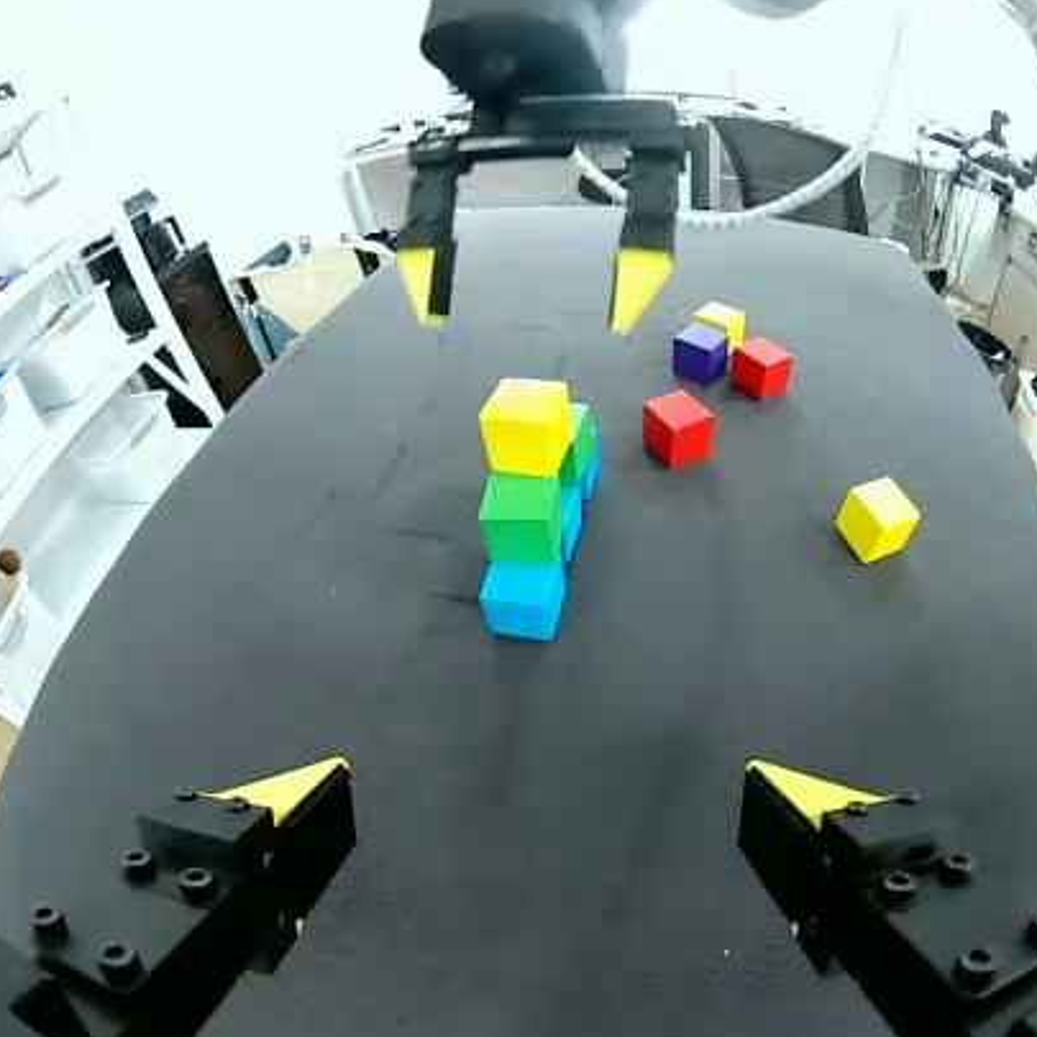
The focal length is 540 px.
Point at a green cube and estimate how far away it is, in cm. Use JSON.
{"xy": [523, 508], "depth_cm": 21.9}
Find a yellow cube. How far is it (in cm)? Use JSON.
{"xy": [874, 521], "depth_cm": 23.5}
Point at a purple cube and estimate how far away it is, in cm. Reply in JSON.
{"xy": [700, 344], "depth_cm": 33.5}
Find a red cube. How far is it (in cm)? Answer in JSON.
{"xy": [677, 421], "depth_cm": 29.0}
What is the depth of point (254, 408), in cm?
41.8
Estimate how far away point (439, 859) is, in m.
0.195
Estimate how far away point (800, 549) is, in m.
0.264
